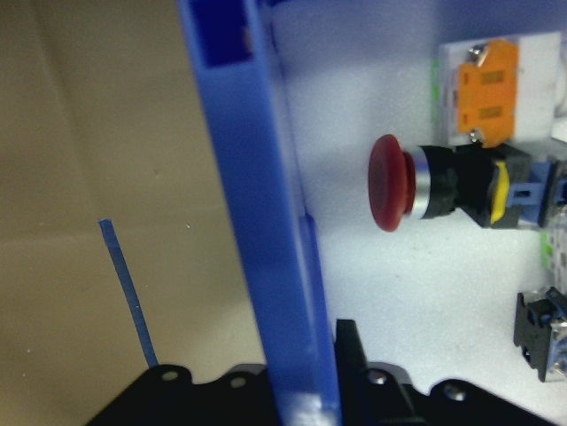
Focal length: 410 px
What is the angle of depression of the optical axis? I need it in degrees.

roughly 67 deg

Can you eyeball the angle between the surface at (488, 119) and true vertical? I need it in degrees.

roughly 86 deg

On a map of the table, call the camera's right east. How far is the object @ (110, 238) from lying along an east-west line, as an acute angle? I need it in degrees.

roughly 82 deg

